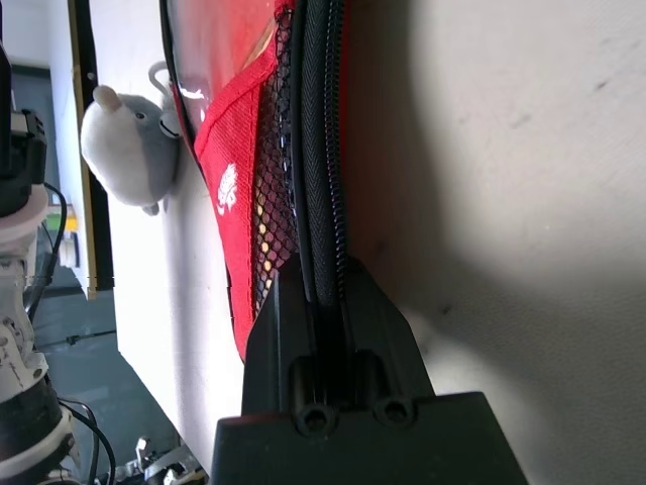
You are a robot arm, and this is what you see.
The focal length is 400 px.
Q: Is point (156,47) further back in the scene than point (500,365)?
A: yes
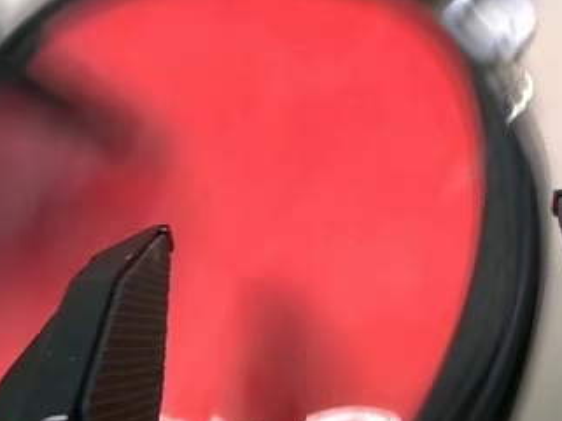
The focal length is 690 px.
Q: Is point (359,11) further back in the scene than point (541,213)?
A: yes
